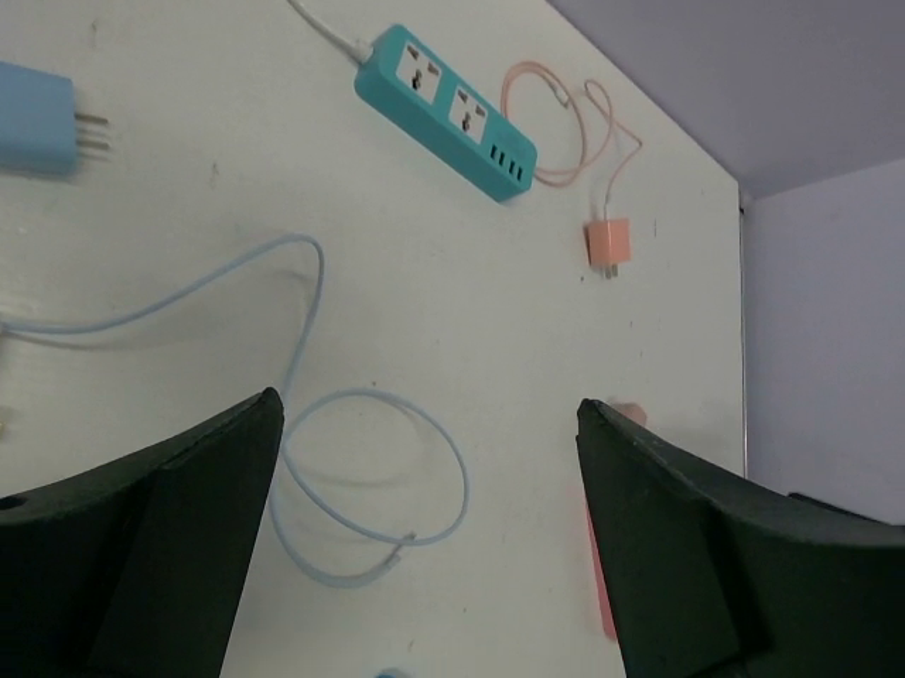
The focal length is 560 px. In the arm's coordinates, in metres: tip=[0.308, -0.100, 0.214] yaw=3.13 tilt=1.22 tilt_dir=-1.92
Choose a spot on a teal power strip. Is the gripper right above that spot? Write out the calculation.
Teal power strip: at (403, 81)
Spot straight below the gripper: (190, 429)
Gap right in the picture ≈ 0.101 m
Gap up in the picture ≈ 0.240 m
Picture right, in the arm's axes = (cos(yaw), sin(yaw)) = (cos(3.13), sin(3.13)) = (-1.000, 0.012)
Picture up, in the arm's axes = (-sin(yaw), cos(yaw)) = (-0.012, -1.000)
Move = gap right × picture right + gap up × picture up = 0.101 × (-1.000, 0.012) + 0.240 × (-0.012, -1.000) = (-0.104, -0.239) m
Target = tip + move = (0.308, -0.100) + (-0.104, -0.239) = (0.204, -0.339) m
Length of the move = √((-0.104)² + (-0.239)²) = 0.261 m
Lined up (within 0.02 m)? 0.261 ≥ 0.02, so no
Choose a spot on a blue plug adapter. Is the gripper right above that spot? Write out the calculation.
Blue plug adapter: at (38, 133)
Spot straight below the gripper: (190, 429)
Gap right in the picture ≈ -0.087 m
Gap up in the picture ≈ 0.127 m
Picture right, in the arm's axes = (cos(yaw), sin(yaw)) = (cos(3.13), sin(3.13)) = (-1.000, 0.012)
Picture up, in the arm's axes = (-sin(yaw), cos(yaw)) = (-0.012, -1.000)
Move = gap right × picture right + gap up × picture up = -0.087 × (-1.000, 0.012) + 0.127 × (-0.012, -1.000) = (0.085, -0.128) m
Target = tip + move = (0.308, -0.100) + (0.085, -0.128) = (0.393, -0.228) m
Length of the move = √(0.085² + (-0.128)²) = 0.154 m
Lined up (within 0.02 m)? 0.154 ≥ 0.02, so no
